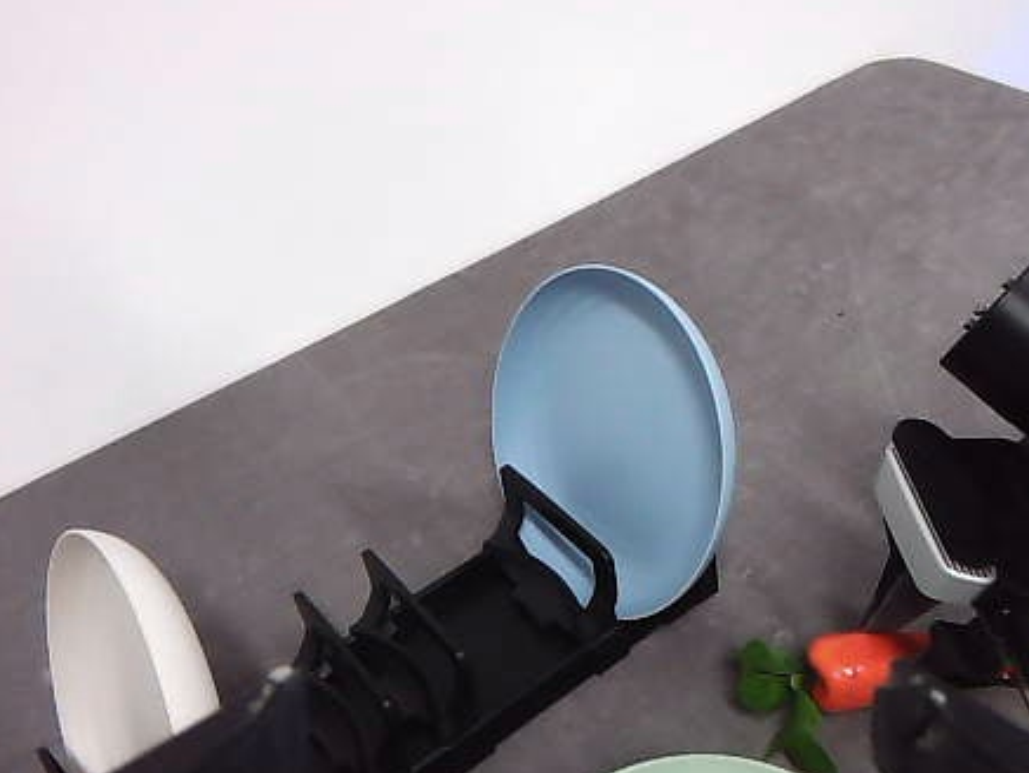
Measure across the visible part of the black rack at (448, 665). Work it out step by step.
Physical span ≈ 12.8 cm
Edge pixels: (367, 551), (501, 736)
Apparent span = sqrt((501 - 367)^2 + (736 - 551)^2) = 228 px
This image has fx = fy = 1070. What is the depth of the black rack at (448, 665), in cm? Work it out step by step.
Distance = focal length * physical span / apparent span = 1070 * 12.8 / 228 = 60.1 cm
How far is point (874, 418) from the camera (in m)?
0.746
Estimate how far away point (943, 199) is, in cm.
93.3
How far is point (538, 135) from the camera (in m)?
0.935
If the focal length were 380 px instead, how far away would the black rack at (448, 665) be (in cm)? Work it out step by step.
Distance = focal length * physical span / apparent span = 380 * 12.8 / 228 = 21.3 cm
